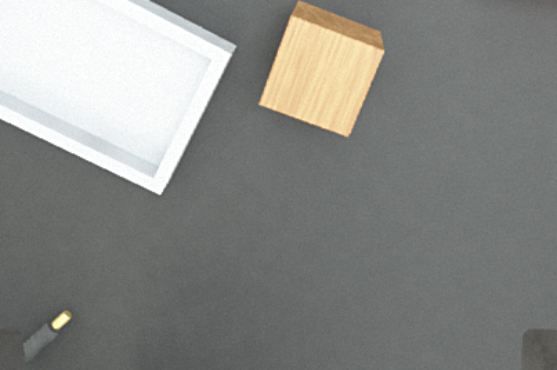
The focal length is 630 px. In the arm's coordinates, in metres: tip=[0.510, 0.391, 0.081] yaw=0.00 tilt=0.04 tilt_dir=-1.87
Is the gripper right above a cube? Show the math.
Cube: at (322, 69)
Where the gripper would land: (322, 58)
Offset right in the picture ≈ 0.000 m
Offset up in the picture ≈ -0.004 m
Picture right, in the arm's axes = (cos(yaw), sin(yaw)) = (cos(0.00), sin(0.00)) = (1.000, 0.000)
Picture up, in the arm's axes = (-sin(yaw), cos(yaw)) = (0.000, 1.000)
Move = offset right × picture right + offset up × picture up = 0.000 × (1.000, 0.000) + (-0.004) × (0.000, 1.000) = (0.000, -0.004) m
Goal = tip + move = (0.510, 0.391) + (0.000, -0.004) = (0.510, 0.387) m
Length of the move = √(0.000² + (-0.004)²) = 0.004 m
Lined up (within 0.02 m)? 0.004 < 0.02, so yes
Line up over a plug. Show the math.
Plug: at (44, 334)
Where the gripper would land: (322, 58)
Offset right in the picture ≈ -0.155 m
Offset up in the picture ≈ -0.163 m
Picture right, in the arm's axes = (cos(yaw), sin(yaw)) = (cos(0.00), sin(0.00)) = (1.000, 0.000)
Picture up, in the arm's axes = (-sin(yaw), cos(yaw)) = (0.000, 1.000)
Move = offset right × picture right + offset up × picture up = -0.155 × (1.000, 0.000) + (-0.163) × (0.000, 1.000) = (-0.155, -0.163) m
Goal = tip + move = (0.510, 0.391) + (-0.155, -0.163) = (0.355, 0.228) m
Length of the move = √((-0.155)² + (-0.163)²) = 0.225 m
Lined up before moving (within 0.02 m)? 0.225 ≥ 0.02, so no
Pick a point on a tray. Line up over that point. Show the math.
Tray: at (78, 57)
Where the gripper would land: (322, 58)
Offset right in the picture ≈ -0.119 m
Offset up in the picture ≈ -0.008 m
Picture right, in the arm's axes = (cos(yaw), sin(yaw)) = (cos(0.00), sin(0.00)) = (1.000, 0.000)
Picture up, in the arm's axes = (-sin(yaw), cos(yaw)) = (0.000, 1.000)
Move = offset right × picture right + offset up × picture up = -0.119 × (1.000, 0.000) + (-0.008) × (0.000, 1.000) = (-0.119, -0.008) m
Goal = tip + move = (0.510, 0.391) + (-0.119, -0.008) = (0.391, 0.383) m
Length of the move = √((-0.119)² + (-0.008)²) = 0.119 m
Lined up before moving (within 0.02 m)? 0.119 ≥ 0.02, so no
